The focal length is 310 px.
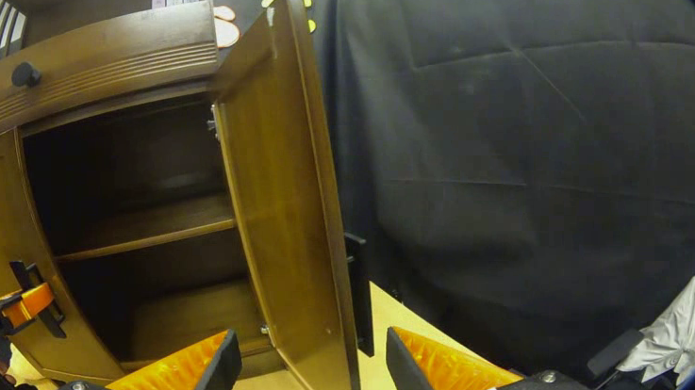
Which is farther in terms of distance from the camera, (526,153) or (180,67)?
(526,153)

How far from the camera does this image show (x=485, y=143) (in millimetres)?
691

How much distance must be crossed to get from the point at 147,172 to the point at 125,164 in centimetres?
6.2

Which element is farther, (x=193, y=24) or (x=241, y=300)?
(x=241, y=300)

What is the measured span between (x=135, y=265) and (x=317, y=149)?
743 millimetres

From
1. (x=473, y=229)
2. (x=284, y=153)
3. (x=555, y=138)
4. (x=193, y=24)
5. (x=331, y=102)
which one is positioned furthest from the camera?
(x=331, y=102)

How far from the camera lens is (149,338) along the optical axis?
1.540 ft

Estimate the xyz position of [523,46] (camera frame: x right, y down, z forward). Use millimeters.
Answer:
(428, -391, 539)

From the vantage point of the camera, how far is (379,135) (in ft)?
3.249

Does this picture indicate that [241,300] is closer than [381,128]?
Yes

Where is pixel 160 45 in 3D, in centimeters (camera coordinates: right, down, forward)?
(-23.2, -22.3, 28.8)

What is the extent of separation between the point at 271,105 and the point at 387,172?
832 mm

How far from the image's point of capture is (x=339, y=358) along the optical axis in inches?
7.69

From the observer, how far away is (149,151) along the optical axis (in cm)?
60.1

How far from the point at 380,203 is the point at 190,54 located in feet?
2.702

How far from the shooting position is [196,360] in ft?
0.330

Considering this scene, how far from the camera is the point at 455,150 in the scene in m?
0.768

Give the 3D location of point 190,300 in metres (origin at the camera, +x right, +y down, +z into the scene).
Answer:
(-0.386, 0.302, 0.642)

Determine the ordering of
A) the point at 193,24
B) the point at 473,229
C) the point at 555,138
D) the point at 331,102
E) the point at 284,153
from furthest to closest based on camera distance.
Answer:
the point at 331,102 → the point at 473,229 → the point at 555,138 → the point at 193,24 → the point at 284,153

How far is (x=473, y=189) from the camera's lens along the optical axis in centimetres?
73.9

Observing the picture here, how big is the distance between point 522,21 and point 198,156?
0.890 meters

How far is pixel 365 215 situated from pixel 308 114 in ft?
3.303

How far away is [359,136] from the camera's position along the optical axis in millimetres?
1084
